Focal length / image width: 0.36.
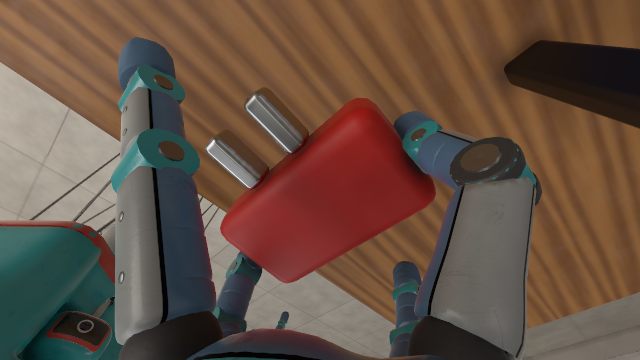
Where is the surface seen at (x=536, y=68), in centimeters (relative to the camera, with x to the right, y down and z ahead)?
(28.4, -14.6, 32.5)

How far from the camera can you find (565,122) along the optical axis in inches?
16.91

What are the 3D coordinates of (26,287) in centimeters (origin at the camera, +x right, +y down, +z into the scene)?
(-43.7, 16.0, 36.8)

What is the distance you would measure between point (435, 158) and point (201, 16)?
1.367 feet

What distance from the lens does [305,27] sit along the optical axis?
1.181 feet

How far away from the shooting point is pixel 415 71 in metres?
0.390

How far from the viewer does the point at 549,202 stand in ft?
1.719

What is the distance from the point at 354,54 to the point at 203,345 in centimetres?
40.9

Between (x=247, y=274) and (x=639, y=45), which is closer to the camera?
(x=247, y=274)

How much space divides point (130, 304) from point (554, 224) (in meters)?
0.766

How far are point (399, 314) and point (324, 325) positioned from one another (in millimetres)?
2775

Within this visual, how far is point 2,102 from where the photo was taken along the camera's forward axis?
1.320 metres

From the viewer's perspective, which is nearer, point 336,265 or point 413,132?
point 413,132

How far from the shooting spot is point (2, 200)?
168.9 centimetres

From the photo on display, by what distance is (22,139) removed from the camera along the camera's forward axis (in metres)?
1.437

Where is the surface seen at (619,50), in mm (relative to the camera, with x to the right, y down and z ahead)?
(311, -134, 257)

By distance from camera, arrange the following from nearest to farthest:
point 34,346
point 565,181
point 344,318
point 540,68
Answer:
point 540,68 < point 34,346 < point 565,181 < point 344,318

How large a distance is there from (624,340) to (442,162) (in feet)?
13.303

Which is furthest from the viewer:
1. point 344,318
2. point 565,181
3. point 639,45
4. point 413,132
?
point 344,318

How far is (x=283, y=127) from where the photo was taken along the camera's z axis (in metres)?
0.092

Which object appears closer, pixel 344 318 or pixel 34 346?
pixel 34 346

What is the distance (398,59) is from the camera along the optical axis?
381mm

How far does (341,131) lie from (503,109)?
0.464 m
